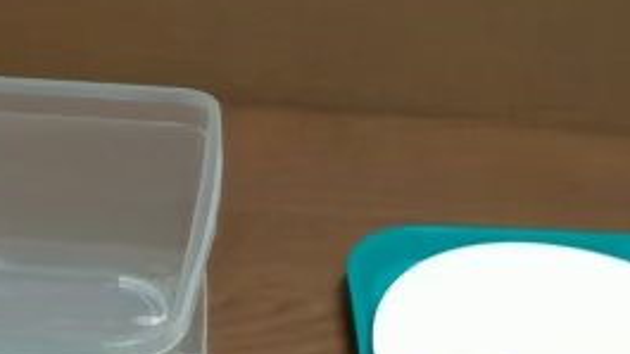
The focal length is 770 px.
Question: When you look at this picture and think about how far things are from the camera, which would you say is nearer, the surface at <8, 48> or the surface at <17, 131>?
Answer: The surface at <17, 131>

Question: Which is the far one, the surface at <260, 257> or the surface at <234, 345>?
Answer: The surface at <260, 257>

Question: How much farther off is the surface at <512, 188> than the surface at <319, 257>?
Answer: 3.7 inches

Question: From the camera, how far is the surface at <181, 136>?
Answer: 14.2 inches

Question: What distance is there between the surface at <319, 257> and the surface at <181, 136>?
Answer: 4.7 inches

